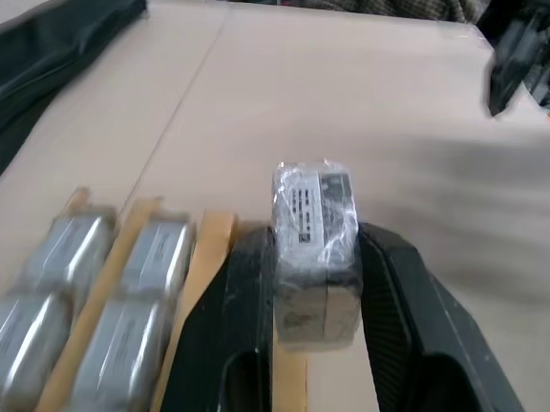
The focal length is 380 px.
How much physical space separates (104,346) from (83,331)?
0.021 metres

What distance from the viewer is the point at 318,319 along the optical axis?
0.098 meters

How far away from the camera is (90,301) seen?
0.172 meters

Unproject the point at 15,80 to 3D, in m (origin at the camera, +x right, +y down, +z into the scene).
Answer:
(-0.213, -0.104, 0.307)

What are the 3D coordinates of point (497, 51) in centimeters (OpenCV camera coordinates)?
(11.6, -8.1, 19.4)

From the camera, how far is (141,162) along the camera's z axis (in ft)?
0.987

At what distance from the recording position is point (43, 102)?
1.095 feet

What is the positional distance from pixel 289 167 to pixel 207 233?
0.107 m

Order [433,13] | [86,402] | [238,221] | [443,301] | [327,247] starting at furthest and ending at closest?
[433,13] > [238,221] > [86,402] > [327,247] > [443,301]

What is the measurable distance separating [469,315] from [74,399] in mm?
135

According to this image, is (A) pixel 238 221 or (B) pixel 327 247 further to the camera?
(A) pixel 238 221

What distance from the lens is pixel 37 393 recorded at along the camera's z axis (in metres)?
0.141

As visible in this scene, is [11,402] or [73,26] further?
[73,26]

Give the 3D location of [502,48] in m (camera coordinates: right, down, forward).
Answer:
(0.117, -0.081, 0.191)

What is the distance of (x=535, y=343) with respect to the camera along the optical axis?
20.4 cm

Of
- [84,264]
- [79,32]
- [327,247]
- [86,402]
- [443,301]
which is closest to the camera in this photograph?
[443,301]

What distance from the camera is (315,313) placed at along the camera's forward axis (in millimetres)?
95

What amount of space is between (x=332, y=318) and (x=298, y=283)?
0.017 meters

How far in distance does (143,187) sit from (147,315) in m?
0.145

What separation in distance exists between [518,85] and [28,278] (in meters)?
0.251

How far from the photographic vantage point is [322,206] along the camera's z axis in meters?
0.098

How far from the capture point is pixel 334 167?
108mm

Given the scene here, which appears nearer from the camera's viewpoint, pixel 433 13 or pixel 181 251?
pixel 181 251
